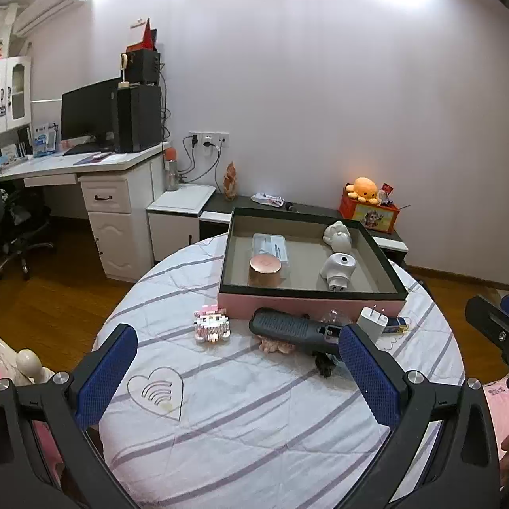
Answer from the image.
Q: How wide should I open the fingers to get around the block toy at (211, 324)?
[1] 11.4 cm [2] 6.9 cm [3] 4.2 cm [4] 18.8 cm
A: 3
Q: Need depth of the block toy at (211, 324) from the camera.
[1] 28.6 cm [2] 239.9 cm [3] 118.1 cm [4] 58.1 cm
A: 1
